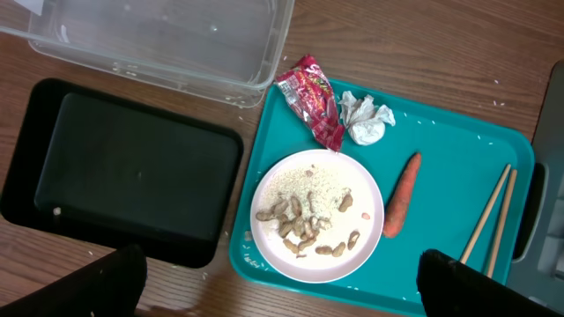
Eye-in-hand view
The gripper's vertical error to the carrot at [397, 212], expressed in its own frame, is 7 inches down.
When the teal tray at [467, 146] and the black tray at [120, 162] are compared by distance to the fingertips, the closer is the black tray.
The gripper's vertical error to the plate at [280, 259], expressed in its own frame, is 9 inches down.
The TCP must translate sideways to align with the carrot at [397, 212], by 6 inches right.
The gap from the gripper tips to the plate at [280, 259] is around 13 inches.
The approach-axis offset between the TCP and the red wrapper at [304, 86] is 13 inches.
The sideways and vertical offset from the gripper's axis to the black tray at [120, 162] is 9 inches left and 4 inches down.
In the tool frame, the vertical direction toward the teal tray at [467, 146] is down.
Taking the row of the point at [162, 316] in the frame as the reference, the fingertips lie above it.
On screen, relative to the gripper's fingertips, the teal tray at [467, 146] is higher.
